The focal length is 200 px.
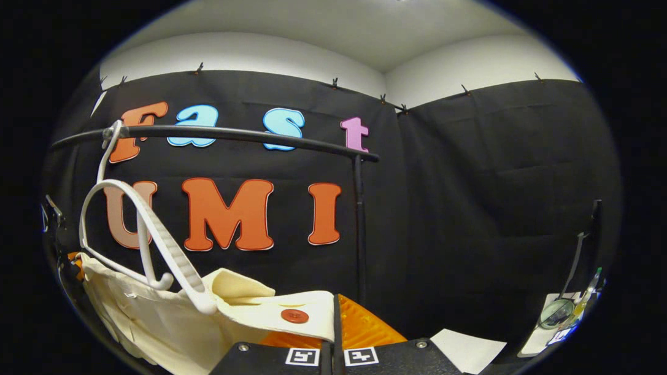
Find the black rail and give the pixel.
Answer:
[242, 137]

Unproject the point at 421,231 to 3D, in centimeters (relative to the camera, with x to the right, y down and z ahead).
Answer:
(54.8, 30.0, 110.1)

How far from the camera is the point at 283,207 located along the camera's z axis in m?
0.785

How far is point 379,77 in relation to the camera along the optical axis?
7.455 ft

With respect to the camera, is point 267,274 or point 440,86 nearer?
point 267,274

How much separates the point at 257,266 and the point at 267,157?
517mm

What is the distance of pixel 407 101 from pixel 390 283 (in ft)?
6.703

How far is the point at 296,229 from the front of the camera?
796mm

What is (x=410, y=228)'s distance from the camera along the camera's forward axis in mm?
1166

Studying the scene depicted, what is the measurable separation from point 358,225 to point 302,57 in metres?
2.241

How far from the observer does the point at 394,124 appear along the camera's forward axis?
127.0 centimetres

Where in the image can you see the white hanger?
(143,238)

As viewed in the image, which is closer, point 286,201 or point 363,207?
point 363,207

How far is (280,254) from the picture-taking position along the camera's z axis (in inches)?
29.33

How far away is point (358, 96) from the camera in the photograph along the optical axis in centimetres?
114.7

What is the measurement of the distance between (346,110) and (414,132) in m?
0.525

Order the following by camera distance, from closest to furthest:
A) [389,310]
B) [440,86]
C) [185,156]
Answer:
[185,156], [389,310], [440,86]

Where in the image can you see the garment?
(173, 323)

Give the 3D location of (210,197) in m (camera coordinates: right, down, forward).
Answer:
(-0.470, 0.035, 0.641)

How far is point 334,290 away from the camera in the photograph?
32.25 inches

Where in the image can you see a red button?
[295, 315]
